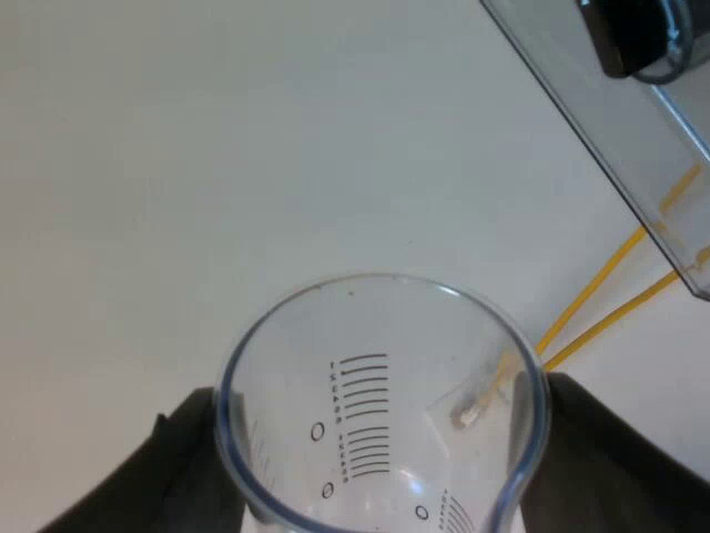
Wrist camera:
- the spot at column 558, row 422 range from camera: 99 millimeters.
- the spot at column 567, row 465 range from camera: 93 millimeters.
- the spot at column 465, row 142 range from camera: 926 millimeters.
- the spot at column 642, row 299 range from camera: 911 millimeters.
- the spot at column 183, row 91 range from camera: 815 millimeters.
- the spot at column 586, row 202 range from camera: 945 millimeters.
